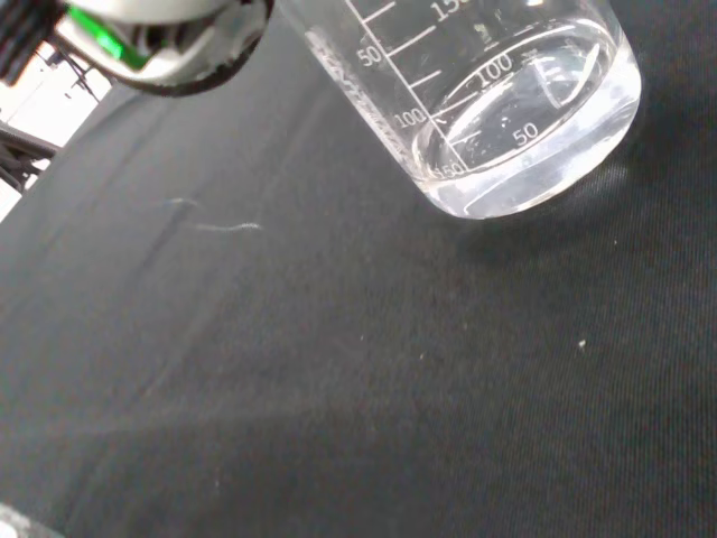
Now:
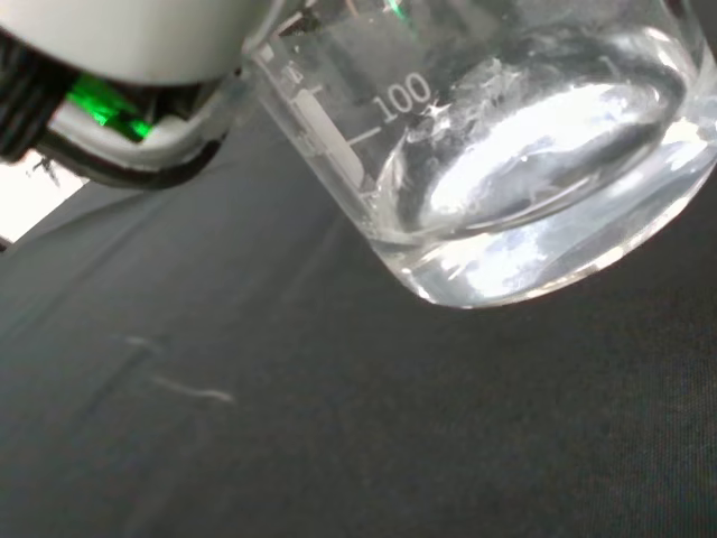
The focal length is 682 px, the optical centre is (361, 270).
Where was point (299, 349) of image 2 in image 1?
[312, 176]
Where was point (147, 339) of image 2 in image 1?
[186, 197]
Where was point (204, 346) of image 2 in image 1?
[234, 192]
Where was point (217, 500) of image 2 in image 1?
[255, 300]
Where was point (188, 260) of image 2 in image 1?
[214, 126]
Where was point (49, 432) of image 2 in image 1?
[117, 283]
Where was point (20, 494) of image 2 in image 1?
[101, 332]
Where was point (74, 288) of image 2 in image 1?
[120, 171]
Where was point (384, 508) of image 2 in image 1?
[383, 276]
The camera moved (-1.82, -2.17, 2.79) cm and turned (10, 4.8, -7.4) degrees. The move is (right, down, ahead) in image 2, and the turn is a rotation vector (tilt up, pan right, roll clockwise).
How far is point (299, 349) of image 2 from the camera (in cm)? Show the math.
Same point in image 1: (312, 176)
Lens distortion: small
Corrected for the turn = (312, 176) rotated by (-10, -4.8, 7.4) degrees = (260, 286)
Parallax in y = 286 - 349 = -63 px
Pixels from centre = 286 - 270 = 16 px
Depth = (focal length · move down - pixels from centre · move ahead) / parallax = (682 · (-2.17) - 16 · 2.79) / (-63) = (-1479.94 - 44.64) / (-63) = -1524.58 / (-63) = 24.2 cm
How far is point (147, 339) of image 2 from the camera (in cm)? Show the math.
Same point in image 1: (186, 197)
Lens distortion: small
Corrected for the turn = (186, 197) rotated by (-10, -4.8, 7.4) degrees = (128, 290)
Parallax in y = 290 - 339 = -49 px
Pixels from centre = 290 - 270 = 20 px
Depth = (focal length · move down - pixels from centre · move ahead) / parallax = (682 · (-2.17) - 20 · 2.79) / (-49) = (-1479.94 - 55.8) / (-49) = -1535.74 / (-49) = 31.3 cm
